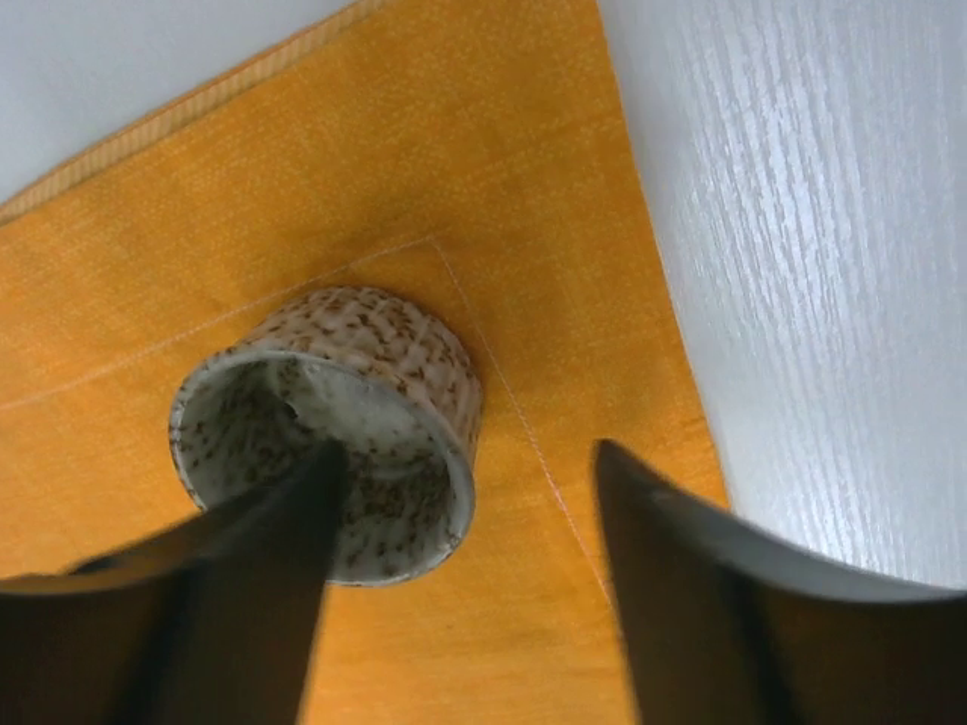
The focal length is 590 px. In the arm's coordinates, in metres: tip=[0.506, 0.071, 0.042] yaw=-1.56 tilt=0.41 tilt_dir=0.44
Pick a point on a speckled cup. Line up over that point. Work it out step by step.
Speckled cup: at (378, 340)
Where the gripper would land: (468, 447)
Error right in the image: about -0.018 m
Error up in the image: about 0.033 m
Image right, in the arm's axes = (cos(yaw), sin(yaw)) = (cos(-1.56), sin(-1.56)) = (0.011, -1.000)
Image up, in the arm's axes = (-sin(yaw), cos(yaw)) = (1.000, 0.011)
Move = error right * image right + error up * image up = -0.018 * (0.011, -1.000) + 0.033 * (1.000, 0.011) = (0.033, 0.018) m
Goal = tip + move = (0.506, 0.071) + (0.033, 0.018) = (0.539, 0.089) m
Length of the move = sqrt(0.033^2 + 0.018^2) = 0.038 m
Lined up before moving (within 0.02 m)? 0.038 >= 0.02, so no
